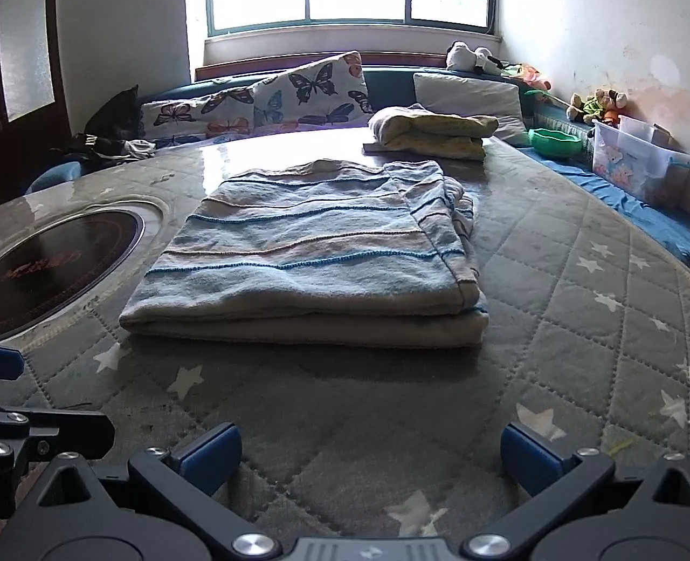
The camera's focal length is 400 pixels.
1. Quick one: depth of the spot at pixel x=53, y=428?
Approximately 10.8 centimetres.
2. Quick one: depth of the spot at pixel x=168, y=62?
Approximately 182.2 centimetres.
3. Quick one: depth of the spot at pixel x=364, y=506?
Approximately 13.0 centimetres.
